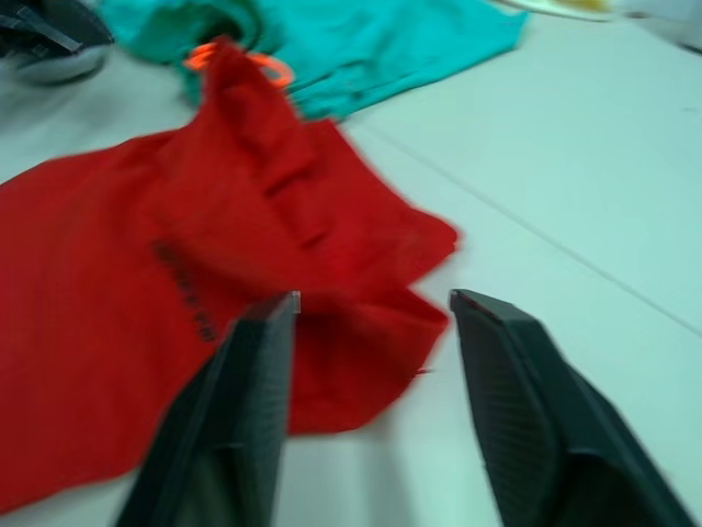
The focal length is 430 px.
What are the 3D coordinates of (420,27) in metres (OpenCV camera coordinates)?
(0.066, -0.220, 0.402)

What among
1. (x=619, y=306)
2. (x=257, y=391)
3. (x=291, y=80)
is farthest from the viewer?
(x=291, y=80)

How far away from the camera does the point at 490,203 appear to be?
248 millimetres

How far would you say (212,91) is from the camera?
23.9 centimetres

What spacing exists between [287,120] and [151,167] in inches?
3.07

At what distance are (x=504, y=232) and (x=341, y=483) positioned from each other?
6.08 inches

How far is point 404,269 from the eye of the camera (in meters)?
0.181

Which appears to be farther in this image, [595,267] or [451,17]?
[451,17]

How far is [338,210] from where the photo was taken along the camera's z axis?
0.719ft

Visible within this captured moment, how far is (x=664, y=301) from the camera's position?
20.0cm

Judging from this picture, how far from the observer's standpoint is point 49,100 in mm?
358

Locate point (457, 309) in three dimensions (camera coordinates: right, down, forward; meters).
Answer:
(0.025, 0.012, 0.102)

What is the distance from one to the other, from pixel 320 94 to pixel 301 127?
8.3cm

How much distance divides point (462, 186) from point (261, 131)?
0.398 ft

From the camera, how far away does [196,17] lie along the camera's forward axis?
33.2 cm

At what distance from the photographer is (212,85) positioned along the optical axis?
24.0 centimetres

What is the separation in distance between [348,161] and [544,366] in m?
0.195

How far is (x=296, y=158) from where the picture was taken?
0.753ft

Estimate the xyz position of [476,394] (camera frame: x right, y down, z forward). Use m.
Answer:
(0.025, 0.027, 0.086)

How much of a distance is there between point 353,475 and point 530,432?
9.2cm

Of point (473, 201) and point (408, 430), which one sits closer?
point (408, 430)

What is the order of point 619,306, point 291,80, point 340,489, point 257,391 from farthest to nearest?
point 291,80 → point 619,306 → point 340,489 → point 257,391

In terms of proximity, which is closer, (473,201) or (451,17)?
(473,201)
